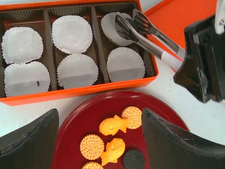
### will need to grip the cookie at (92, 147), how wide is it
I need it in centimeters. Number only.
4.6

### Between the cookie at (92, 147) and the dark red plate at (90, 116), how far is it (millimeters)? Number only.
62

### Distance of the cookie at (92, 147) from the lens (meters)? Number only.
0.358

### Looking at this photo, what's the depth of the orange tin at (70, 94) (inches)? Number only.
14.5

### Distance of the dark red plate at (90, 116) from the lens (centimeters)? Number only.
38.4

